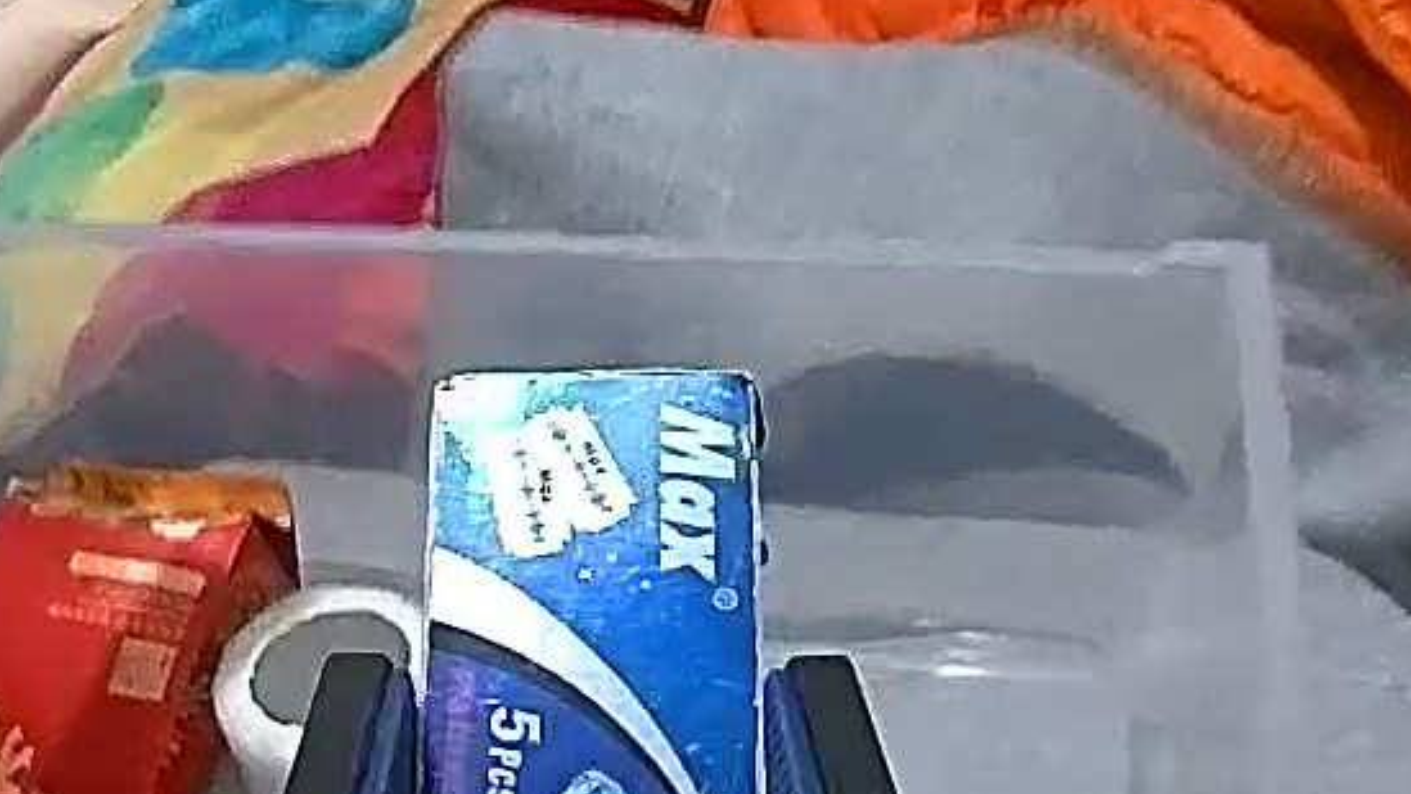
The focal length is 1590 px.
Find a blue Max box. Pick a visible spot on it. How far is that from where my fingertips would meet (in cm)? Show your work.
Where the fingertips would meet: pixel (580, 756), depth ≈ 12.9 cm
Blue Max box: pixel (592, 682), depth ≈ 11.9 cm
Ahead = object depth - fingertip depth = 11.9 - 12.9 = -1.0 cm
Right of the fingertips ≈ 0.1 cm
Down from the fingertips ≈ -0.9 cm
Straight-line distance = √(ahead² + right² + down²) = √((-1.0)² + 0.1² + (-0.9)²) = 1.3 cm
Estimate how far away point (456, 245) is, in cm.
24.9
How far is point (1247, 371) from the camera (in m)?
0.193
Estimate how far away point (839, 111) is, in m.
0.378
